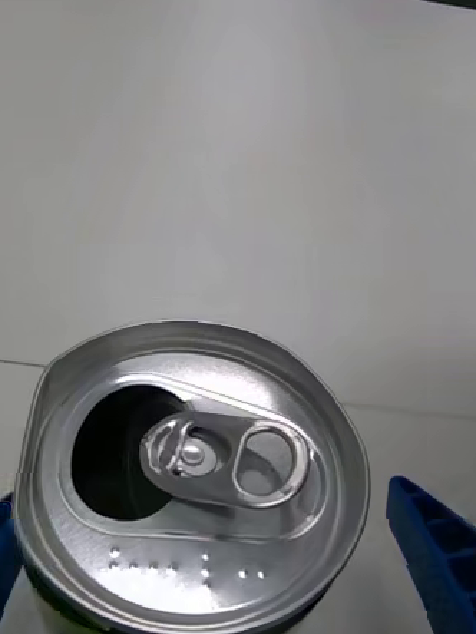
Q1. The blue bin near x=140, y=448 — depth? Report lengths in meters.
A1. not found

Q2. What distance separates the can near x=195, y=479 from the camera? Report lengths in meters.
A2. about 0.080 m

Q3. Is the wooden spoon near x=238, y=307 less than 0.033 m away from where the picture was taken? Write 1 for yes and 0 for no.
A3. not in frame

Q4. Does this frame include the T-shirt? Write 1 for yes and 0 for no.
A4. 0

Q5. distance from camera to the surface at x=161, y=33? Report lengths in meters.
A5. about 0.491 m

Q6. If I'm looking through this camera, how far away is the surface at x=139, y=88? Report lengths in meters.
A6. about 0.410 m

